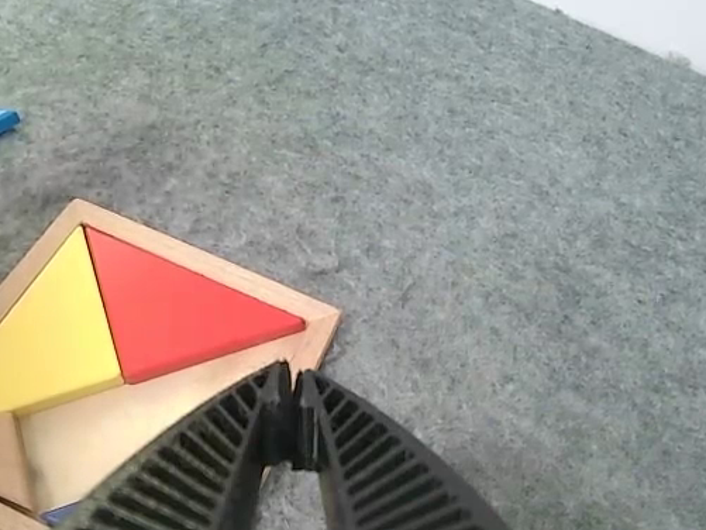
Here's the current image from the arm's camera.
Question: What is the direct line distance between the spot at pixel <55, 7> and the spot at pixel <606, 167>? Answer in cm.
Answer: 29.2 cm

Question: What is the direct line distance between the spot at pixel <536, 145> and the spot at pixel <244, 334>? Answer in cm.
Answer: 17.9 cm

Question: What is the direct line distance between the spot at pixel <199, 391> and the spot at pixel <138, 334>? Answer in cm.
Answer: 3.1 cm

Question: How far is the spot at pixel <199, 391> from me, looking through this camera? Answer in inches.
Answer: 9.1 in

